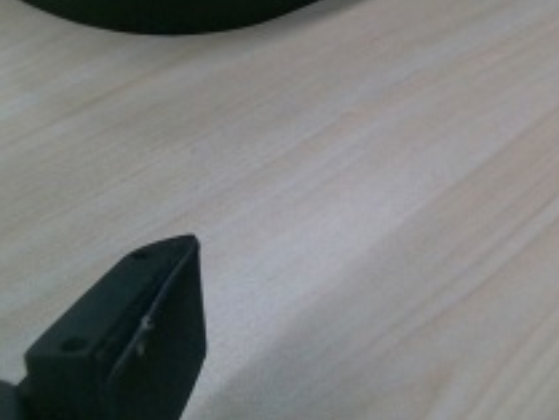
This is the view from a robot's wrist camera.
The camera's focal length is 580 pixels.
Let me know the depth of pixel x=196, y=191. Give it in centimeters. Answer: 16.2 cm
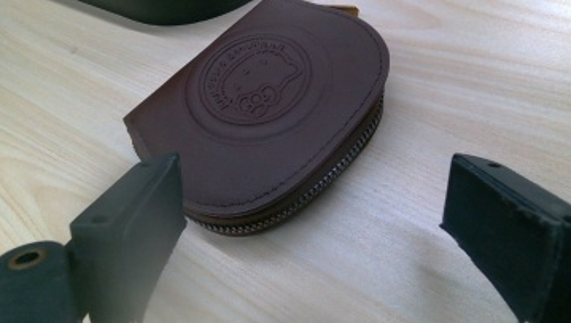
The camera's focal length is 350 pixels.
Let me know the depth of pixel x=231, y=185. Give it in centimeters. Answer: 12.5 cm
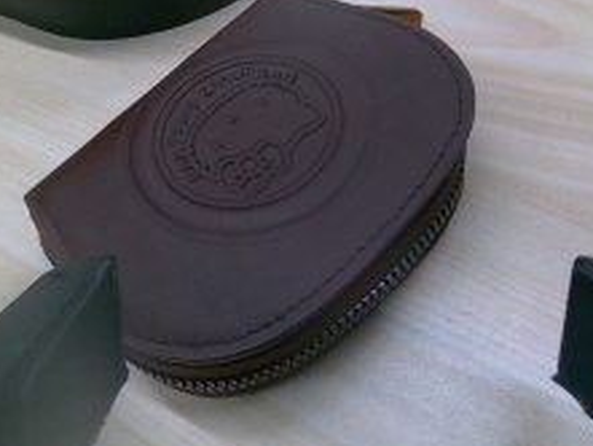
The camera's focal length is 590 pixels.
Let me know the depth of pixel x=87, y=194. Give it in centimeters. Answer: 14.8 cm
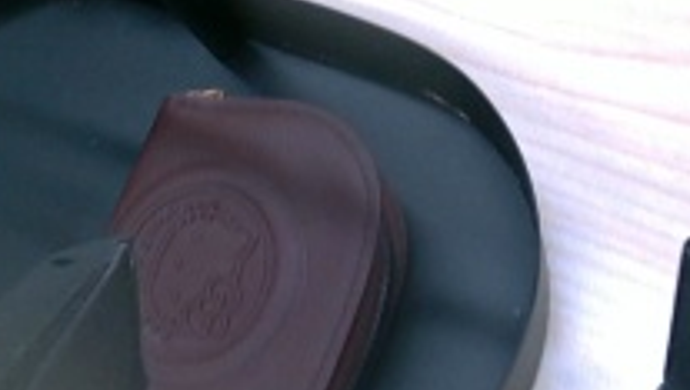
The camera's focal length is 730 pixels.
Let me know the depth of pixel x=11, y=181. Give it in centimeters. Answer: 27.4 cm
